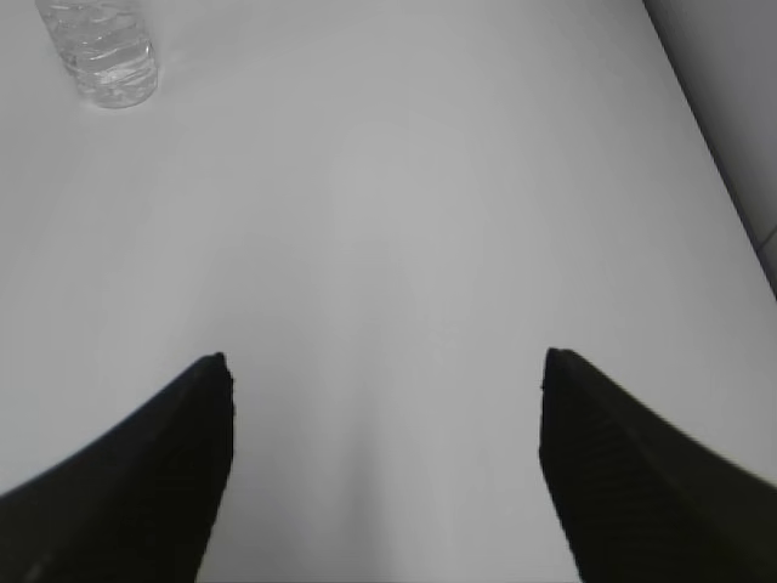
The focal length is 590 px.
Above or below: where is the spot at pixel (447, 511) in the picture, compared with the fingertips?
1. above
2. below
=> 2
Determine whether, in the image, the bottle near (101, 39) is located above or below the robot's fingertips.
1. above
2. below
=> 1
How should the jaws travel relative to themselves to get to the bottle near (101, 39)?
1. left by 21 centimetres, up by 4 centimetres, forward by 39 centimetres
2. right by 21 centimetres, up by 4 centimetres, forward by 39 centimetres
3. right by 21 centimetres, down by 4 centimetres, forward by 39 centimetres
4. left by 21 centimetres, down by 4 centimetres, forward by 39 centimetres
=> 1
